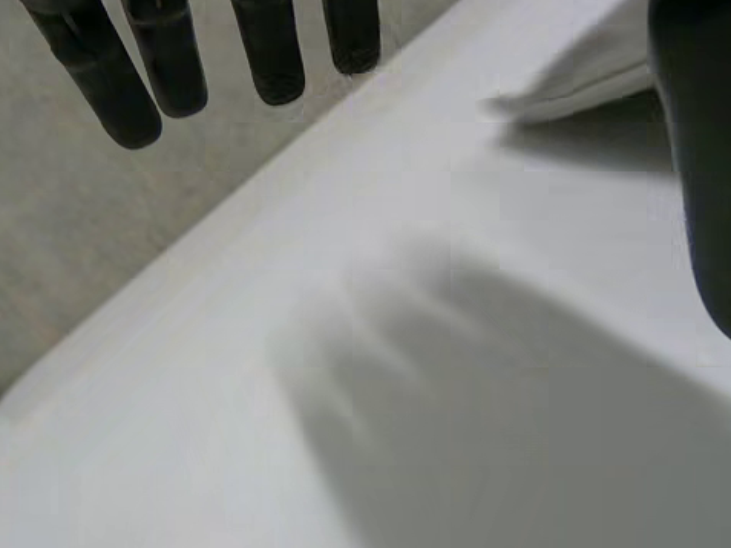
The actual distance between the spot at 432,14 and the spot at 150,265 is close to 39.3cm.
The camera sees the spot at 123,181 at a depth of 57.9cm.
The camera depth at the spot at 432,14 is 62.8cm.
The 3D distance between the spot at 468,66 and the spot at 20,54 comes to 39.2cm.
